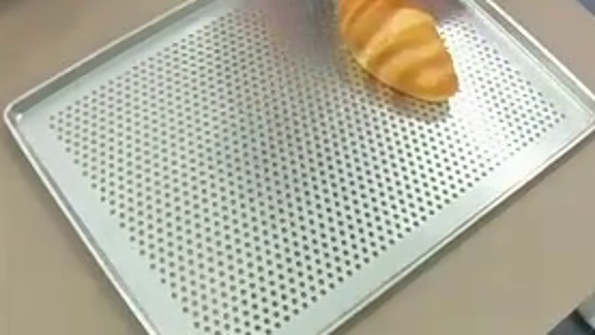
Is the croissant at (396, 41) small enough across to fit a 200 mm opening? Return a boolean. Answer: True
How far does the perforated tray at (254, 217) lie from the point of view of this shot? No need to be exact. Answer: 575 mm
